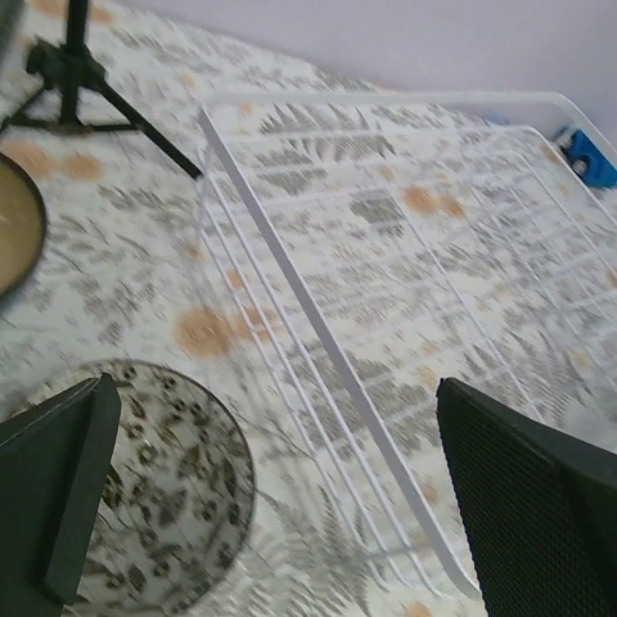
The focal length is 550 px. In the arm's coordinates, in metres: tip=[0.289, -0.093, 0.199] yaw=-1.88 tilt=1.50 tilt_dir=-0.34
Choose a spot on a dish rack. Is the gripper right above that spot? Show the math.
Dish rack: pixel (424, 257)
Spot straight below the gripper: (154, 528)
Error right in the picture ≈ 0.217 m
Error up in the picture ≈ 0.265 m
Picture right, in the arm's axes = (cos(yaw), sin(yaw)) = (cos(-1.88), sin(-1.88)) = (-0.304, -0.953)
Picture up, in the arm's axes = (-sin(yaw), cos(yaw)) = (0.953, -0.304)
Move = error right × picture right + error up × picture up = 0.217 × (-0.304, -0.953) + 0.265 × (0.953, -0.304) = (0.187, -0.287) m
Target = tip + move = (0.289, -0.093) + (0.187, -0.287) = (0.476, -0.380) m
Distance to move = √(0.187² + (-0.287)²) = 0.343 m
Lined up (within 0.02 m)? 0.343 ≥ 0.02, so no
